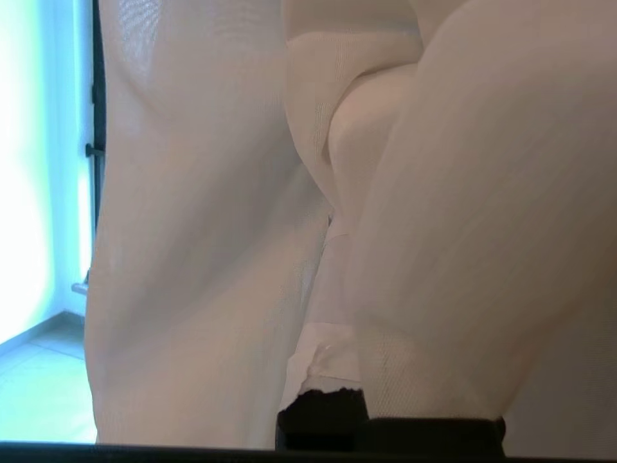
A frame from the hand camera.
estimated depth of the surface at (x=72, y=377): 2.14 m
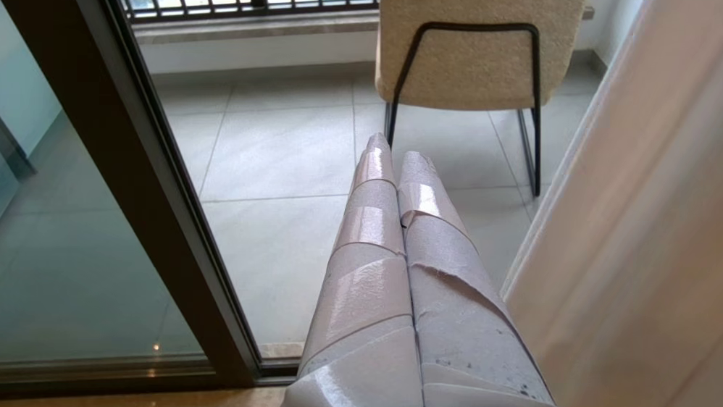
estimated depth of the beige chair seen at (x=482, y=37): 1.29 m
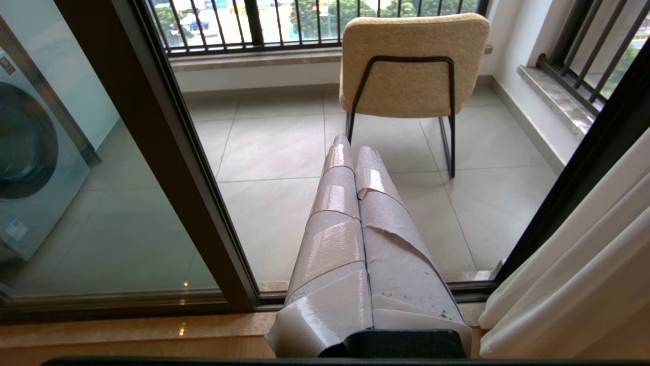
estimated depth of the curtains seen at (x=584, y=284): 0.66 m
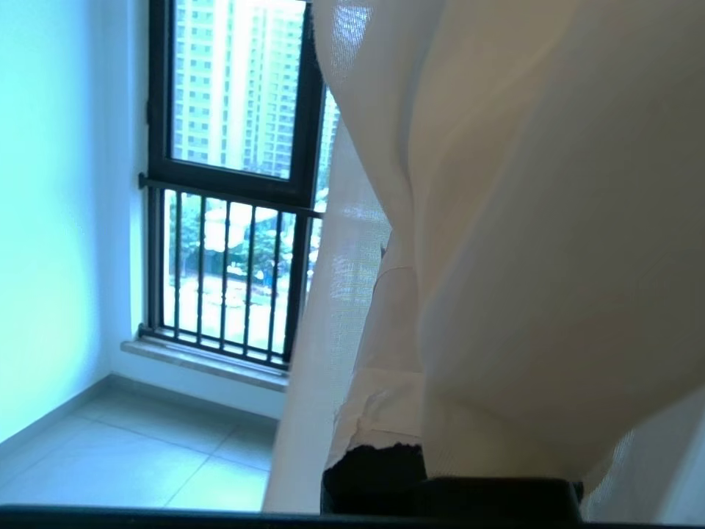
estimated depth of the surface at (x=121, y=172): 2.16 m
